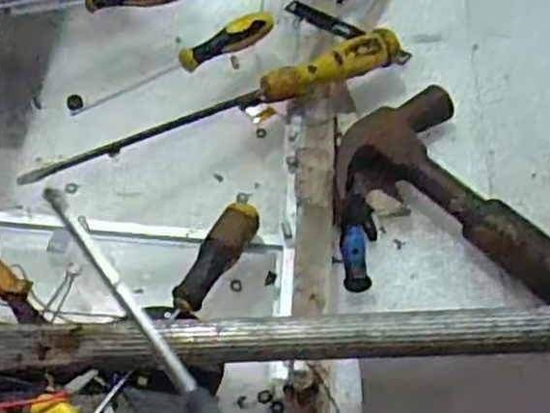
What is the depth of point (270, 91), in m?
0.56
